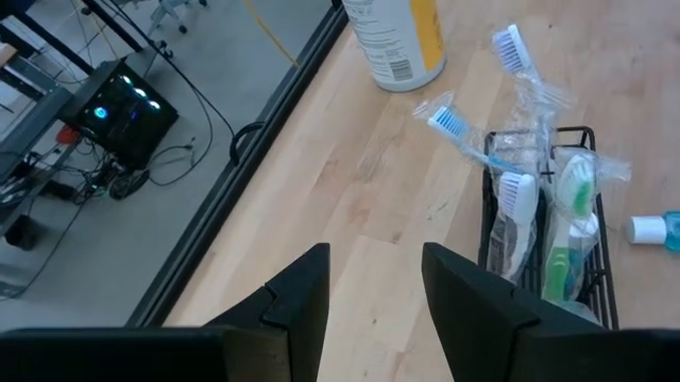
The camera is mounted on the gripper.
remaining fingertip advance to the cap at 645,229	151 mm.
the toothbrush at 517,191 gripper-relative location	72 mm to the right, 1 mm up, 56 mm forward.
the cap at 645,229 left/right of gripper	Right.
